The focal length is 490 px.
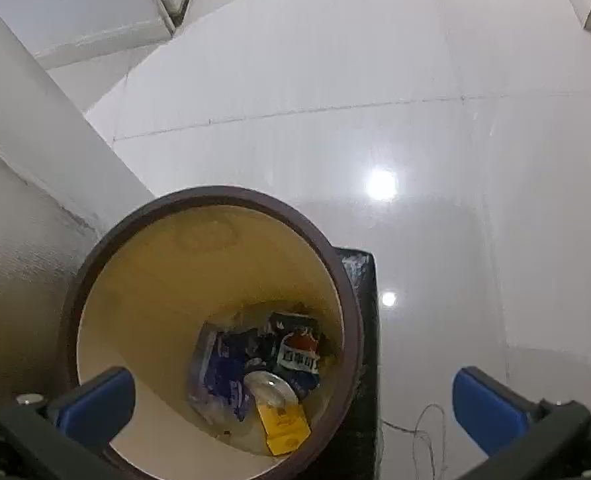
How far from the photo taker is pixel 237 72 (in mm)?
1097

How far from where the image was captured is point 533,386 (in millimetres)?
750

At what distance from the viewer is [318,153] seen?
38.57 inches

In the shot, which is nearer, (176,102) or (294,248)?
(294,248)

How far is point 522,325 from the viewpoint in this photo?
0.79m

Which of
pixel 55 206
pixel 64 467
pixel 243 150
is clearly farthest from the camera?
pixel 243 150

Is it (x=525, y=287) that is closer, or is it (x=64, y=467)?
(x=64, y=467)

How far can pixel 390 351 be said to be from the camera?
821 millimetres

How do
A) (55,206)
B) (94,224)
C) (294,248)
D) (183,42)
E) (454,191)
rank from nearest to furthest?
(294,248), (55,206), (94,224), (454,191), (183,42)

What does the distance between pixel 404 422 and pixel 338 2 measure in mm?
965

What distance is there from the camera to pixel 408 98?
991 millimetres

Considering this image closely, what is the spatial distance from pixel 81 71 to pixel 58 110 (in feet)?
2.58

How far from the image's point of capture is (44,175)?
1.622ft

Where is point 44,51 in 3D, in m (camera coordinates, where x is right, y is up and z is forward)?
(-0.703, 0.531, 1.181)

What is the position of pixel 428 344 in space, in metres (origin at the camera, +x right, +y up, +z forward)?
(0.228, -0.178, 0.811)

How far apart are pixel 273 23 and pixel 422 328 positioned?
2.634 feet

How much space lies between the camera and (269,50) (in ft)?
3.62

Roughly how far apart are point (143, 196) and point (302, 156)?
0.35 meters

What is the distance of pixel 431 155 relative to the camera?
936 mm

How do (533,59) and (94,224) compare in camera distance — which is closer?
(94,224)

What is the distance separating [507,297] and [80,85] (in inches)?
45.29

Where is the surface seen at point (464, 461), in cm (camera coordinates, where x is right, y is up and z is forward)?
(28.2, -36.8, 72.9)

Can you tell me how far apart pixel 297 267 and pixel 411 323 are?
419mm
